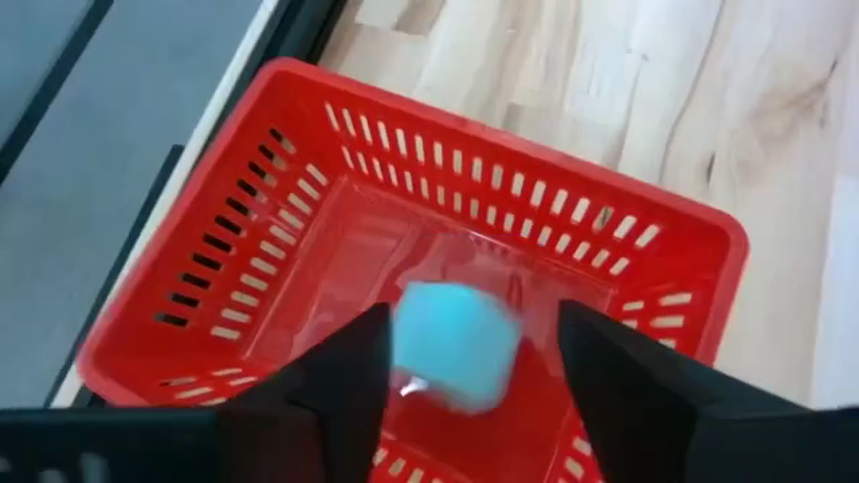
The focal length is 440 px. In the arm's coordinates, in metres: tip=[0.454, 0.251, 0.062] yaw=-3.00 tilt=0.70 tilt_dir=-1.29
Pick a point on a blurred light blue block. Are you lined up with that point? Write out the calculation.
Blurred light blue block: at (455, 341)
Where the gripper would land if it went straight down: (478, 339)
Gap right in the image ≈ -0.008 m
Gap up in the image ≈ 0.000 m
Image right, in the arm's axes = (cos(yaw), sin(yaw)) = (cos(-3.00), sin(-3.00)) = (-0.990, -0.141)
Image up, in the arm's axes = (-sin(yaw), cos(yaw)) = (0.141, -0.990)
Move = gap right * image right + gap up * image up = -0.008 * (-0.990, -0.141) + 0.000 * (0.141, -0.990) = (0.008, 0.001) m
New position = tip + move = (0.454, 0.251) + (0.008, 0.001) = (0.462, 0.252) m
Length of the move = sqrt(0.008^2 + 0.001^2) = 0.008 m
Lined up (within 0.02 m)? 0.008 < 0.02, so yes
